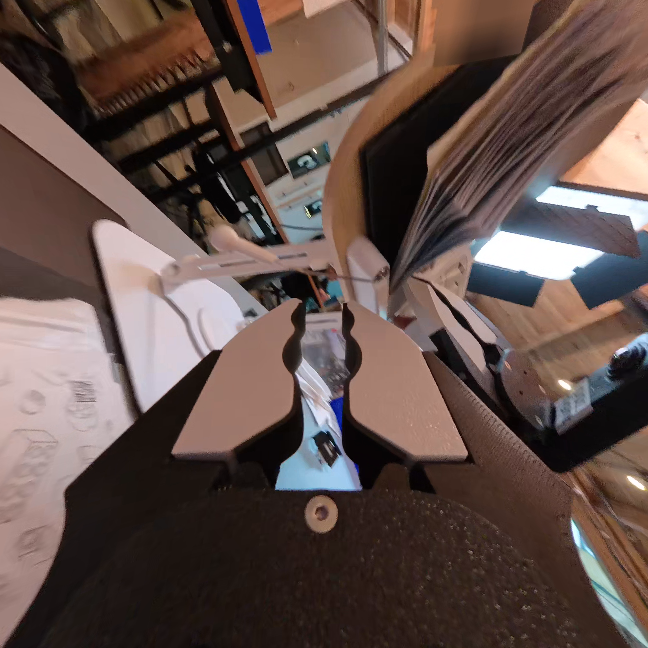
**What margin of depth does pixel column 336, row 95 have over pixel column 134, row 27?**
43.2 inches

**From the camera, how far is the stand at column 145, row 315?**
7.7 inches

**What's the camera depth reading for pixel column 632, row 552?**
153.1 inches

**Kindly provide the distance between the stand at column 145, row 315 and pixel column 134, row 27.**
187.7 inches

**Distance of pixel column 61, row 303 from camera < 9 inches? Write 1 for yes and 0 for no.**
1

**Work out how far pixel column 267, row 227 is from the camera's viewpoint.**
77.4 inches

